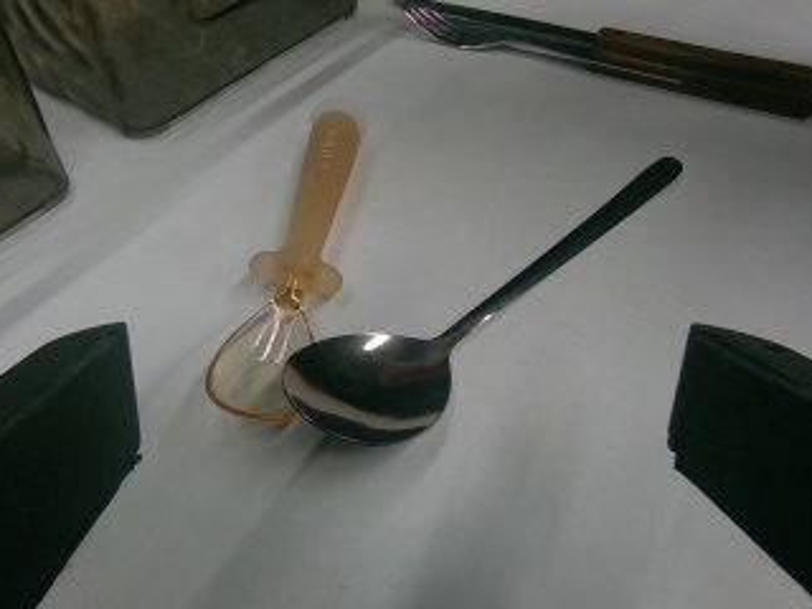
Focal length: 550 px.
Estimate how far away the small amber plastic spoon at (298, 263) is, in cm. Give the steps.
Physical size ≈ 2.4 cm
Edges: (266, 251), (342, 279)
Size in pixels = √((342 − 266)² + (279 − 251)²) = 81 px
Depth = focal length × physical size / size in pixels = 550 × 2.4 / 81 = 16.3 cm
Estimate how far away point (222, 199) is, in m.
0.193
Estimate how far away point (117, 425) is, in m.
0.079
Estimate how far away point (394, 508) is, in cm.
13.0
